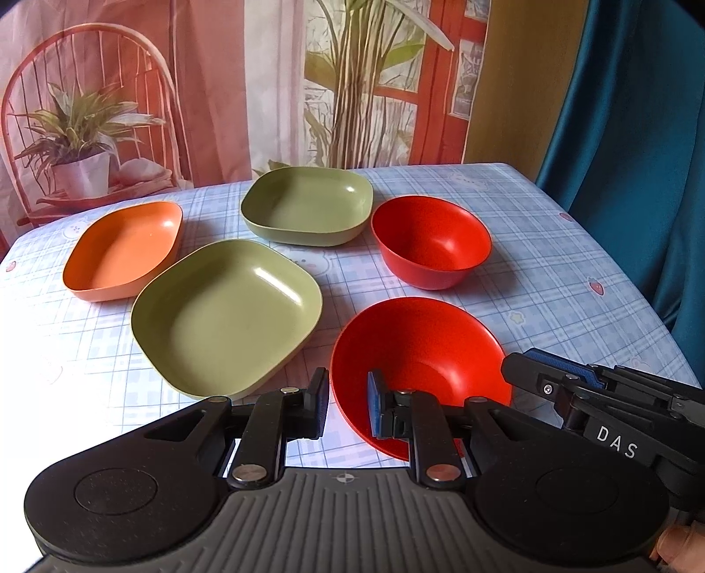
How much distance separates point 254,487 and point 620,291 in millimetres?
491

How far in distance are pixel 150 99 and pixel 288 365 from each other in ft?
1.592

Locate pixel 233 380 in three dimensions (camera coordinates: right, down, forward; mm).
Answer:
(-87, 64, 238)

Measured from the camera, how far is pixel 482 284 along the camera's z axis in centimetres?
33.2

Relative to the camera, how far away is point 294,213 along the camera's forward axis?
15.70 inches

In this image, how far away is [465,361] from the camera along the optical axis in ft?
0.733

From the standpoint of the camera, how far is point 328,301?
30.5cm

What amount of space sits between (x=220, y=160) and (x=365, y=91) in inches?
11.11

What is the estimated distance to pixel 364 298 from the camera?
12.18 inches

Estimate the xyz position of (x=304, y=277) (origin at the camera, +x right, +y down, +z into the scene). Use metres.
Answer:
(-0.036, -0.017, 0.281)

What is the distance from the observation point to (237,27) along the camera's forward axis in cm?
34.9

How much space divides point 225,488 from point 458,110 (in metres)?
0.631

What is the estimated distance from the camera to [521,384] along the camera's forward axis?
0.173 meters

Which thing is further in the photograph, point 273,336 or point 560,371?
point 273,336

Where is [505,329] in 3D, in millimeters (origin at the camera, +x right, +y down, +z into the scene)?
(154, 31, 293)

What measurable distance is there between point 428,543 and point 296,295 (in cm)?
25.6

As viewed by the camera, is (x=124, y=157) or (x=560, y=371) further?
(x=124, y=157)

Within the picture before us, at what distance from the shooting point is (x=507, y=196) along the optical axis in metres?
0.472

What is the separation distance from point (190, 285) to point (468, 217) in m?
0.291

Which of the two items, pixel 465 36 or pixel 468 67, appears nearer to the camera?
pixel 465 36

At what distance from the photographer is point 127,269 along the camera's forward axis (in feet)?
1.038

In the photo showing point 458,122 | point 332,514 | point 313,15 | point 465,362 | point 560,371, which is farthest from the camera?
point 458,122

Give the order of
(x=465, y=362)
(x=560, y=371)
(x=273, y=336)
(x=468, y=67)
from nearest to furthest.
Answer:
(x=560, y=371)
(x=465, y=362)
(x=273, y=336)
(x=468, y=67)
